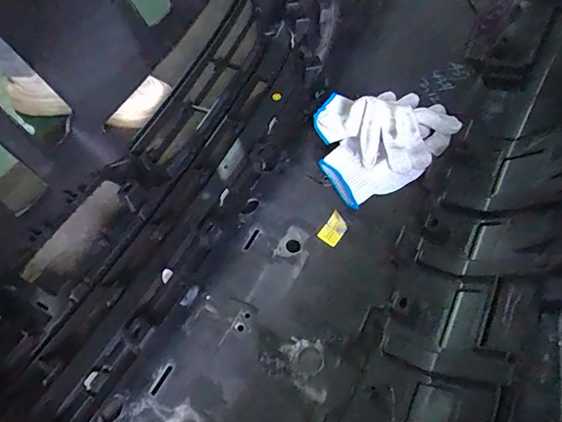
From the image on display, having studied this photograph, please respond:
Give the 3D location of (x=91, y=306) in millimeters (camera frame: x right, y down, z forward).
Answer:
(-209, 106, 455)

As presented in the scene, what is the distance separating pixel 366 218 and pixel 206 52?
1.218 feet

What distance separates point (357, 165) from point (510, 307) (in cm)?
23.9

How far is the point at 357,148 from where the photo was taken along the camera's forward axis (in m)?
0.542

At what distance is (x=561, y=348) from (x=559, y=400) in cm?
4.4

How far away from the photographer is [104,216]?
54.5 cm

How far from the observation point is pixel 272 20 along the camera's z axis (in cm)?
68.8

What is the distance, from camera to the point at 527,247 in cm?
44.5

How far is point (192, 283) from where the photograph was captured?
1.543 ft

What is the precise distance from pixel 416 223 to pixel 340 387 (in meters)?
0.220

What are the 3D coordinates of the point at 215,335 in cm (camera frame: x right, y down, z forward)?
(-6.9, 13.3, 44.1)

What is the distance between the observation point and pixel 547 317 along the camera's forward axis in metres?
0.381

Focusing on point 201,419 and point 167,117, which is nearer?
point 201,419

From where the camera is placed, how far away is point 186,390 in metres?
0.410

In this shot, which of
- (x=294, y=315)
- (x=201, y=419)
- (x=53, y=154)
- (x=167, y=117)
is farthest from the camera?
(x=167, y=117)

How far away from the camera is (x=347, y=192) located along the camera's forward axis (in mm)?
523

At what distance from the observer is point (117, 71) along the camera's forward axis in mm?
557

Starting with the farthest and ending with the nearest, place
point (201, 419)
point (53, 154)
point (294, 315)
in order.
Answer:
1. point (53, 154)
2. point (294, 315)
3. point (201, 419)

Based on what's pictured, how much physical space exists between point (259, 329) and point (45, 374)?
8.44 inches

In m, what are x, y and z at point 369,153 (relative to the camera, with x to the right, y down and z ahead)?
(0.115, -0.075, 0.534)

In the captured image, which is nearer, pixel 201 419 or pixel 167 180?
pixel 201 419

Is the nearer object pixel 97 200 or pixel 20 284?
pixel 20 284

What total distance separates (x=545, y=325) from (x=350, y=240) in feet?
0.712
